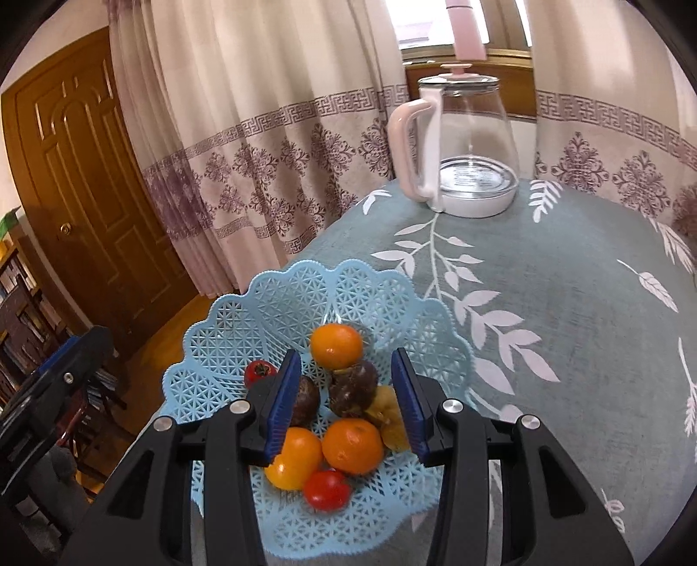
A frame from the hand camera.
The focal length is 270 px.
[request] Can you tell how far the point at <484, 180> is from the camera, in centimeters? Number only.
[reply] 31.4
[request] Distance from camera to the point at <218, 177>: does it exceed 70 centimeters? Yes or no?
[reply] yes
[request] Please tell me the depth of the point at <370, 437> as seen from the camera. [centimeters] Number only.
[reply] 14.1
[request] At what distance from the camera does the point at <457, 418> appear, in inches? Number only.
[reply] 2.7
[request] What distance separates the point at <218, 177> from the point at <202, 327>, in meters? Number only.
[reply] 1.019
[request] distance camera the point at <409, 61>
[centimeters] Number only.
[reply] 44.7
